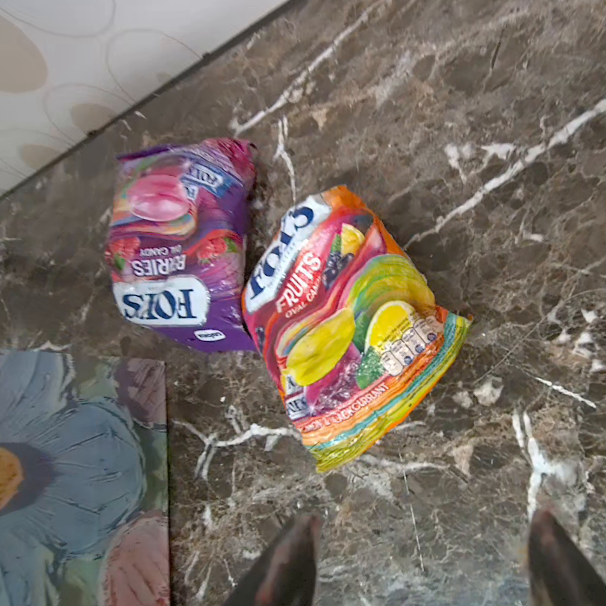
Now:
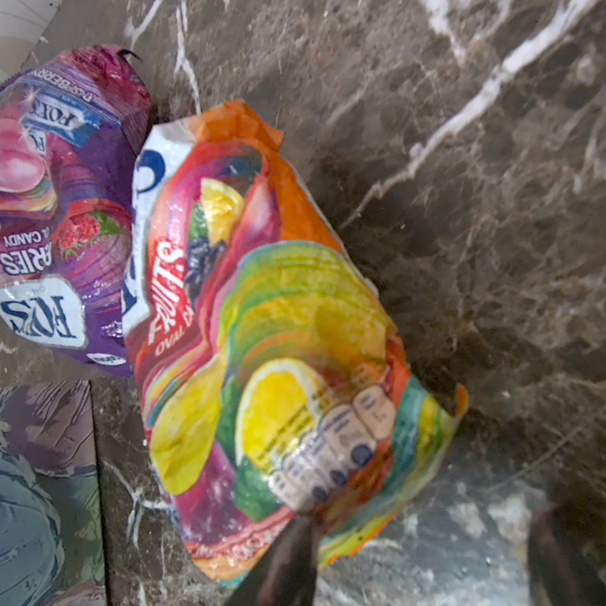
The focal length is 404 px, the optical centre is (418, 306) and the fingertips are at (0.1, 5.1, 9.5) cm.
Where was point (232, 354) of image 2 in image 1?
[360, 304]
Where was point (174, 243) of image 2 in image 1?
[315, 254]
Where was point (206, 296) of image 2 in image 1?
[341, 278]
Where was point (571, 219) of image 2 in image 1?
[513, 255]
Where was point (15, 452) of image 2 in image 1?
[122, 403]
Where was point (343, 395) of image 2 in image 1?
[421, 316]
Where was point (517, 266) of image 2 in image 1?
[489, 275]
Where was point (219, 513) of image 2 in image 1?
[341, 387]
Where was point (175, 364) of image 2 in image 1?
[304, 320]
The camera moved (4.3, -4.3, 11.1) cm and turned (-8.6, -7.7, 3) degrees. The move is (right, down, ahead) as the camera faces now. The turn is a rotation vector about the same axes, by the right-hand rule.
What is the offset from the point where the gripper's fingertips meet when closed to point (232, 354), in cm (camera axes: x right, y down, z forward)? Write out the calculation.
Same point in image 1: (360, 304)
Lens distortion: small
Corrected for the turn = (360, 304) rotated by (8.6, 7.7, -3) degrees = (413, 245)
Disparity in x = 413 − 232 = 181 px
Pixels from centre = 413 − 418 = -5 px
Depth = (focal length × move right − pixels from centre × move ahead) ÷ disparity = (404 × 4.3 − (-5) × 11.1) ÷ 181 = (1737.2 − (-55.5)) ÷ 181 = 1792.7 ÷ 181 = 9.9 cm
Right of the camera = (x − centre x) × depth ÷ focal length = (232 − 418) × 9.9 ÷ 404 = -4.6 cm
Down from the camera = (y − centre y) × depth ÷ focal length = (354 − 306) × 9.9 ÷ 404 = 1.2 cm
From the fingertips = (right, down, depth) − fingertips = (-4.6, 1.2, 9.9) − (0.1, 5.1, 9.5) = (-4.7, -3.9, 0.4) cm
Between the fingers? no
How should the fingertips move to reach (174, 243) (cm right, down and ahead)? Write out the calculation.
Same point in image 1: (315, 254)
Lens distortion: small
Corrected for the turn = (315, 254) rotated by (8.6, 7.7, -3) degrees = (365, 197)
Disparity in x = 365 − 174 = 191 px
Pixels from centre = 365 − 418 = -53 px
Depth = (focal length × move right − pixels from centre × move ahead) ÷ disparity = (404 × 4.3 − (-53) × 11.1) ÷ 191 = (1737.2 − (-588.3)) ÷ 191 = 2325.5 ÷ 191 = 12.2 cm
Right of the camera = (x − centre x) × depth ÷ focal length = (174 − 418) × 12.2 ÷ 404 = -7.4 cm
Down from the camera = (y − centre y) × depth ÷ focal length = (243 − 306) × 12.2 ÷ 404 = -1.9 cm
From the fingertips = (right, down, depth) − fingertips = (-7.4, -1.9, 12.2) − (0.1, 5.1, 9.5) = (-7.5, -7.0, 2.7) cm
Between the fingers? no
